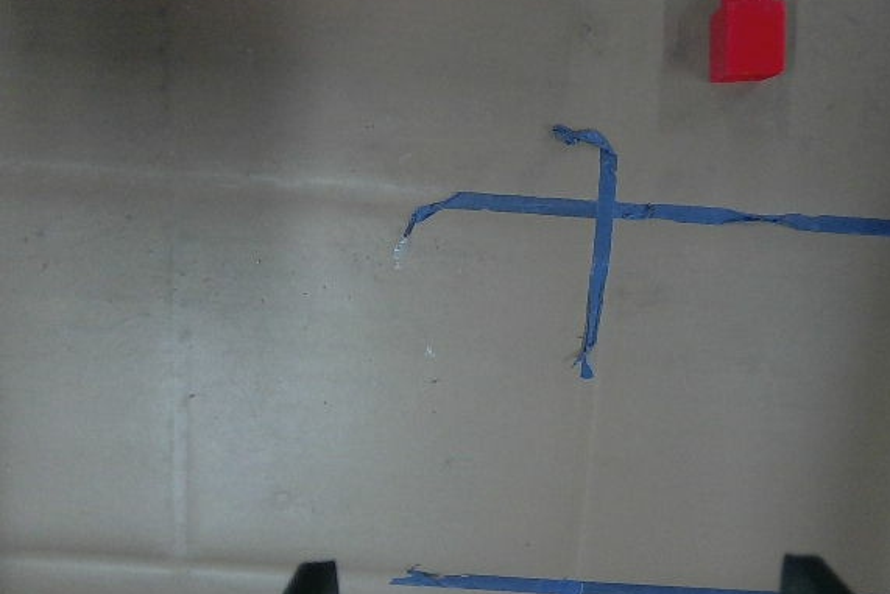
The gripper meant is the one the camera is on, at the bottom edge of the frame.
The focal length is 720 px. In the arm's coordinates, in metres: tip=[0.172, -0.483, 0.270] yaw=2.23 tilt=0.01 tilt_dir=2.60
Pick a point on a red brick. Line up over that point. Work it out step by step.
Red brick: at (745, 27)
Where the gripper would land: (519, 358)
Gap right in the image ≈ 0.122 m
Gap up in the image ≈ 0.180 m
Image right, in the arm's axes = (cos(yaw), sin(yaw)) = (cos(2.23), sin(2.23)) = (-0.612, 0.790)
Image up, in the arm's axes = (-sin(yaw), cos(yaw)) = (-0.790, -0.612)
Move = gap right × image right + gap up × image up = 0.122 × (-0.612, 0.790) + 0.180 × (-0.790, -0.612) = (-0.217, -0.014) m
New position = tip + move = (0.172, -0.483) + (-0.217, -0.014) = (-0.045, -0.497) m
Length of the move = √((-0.217)² + (-0.014)²) = 0.217 m
Lined up before moving (within 0.02 m)? 0.217 ≥ 0.02, so no
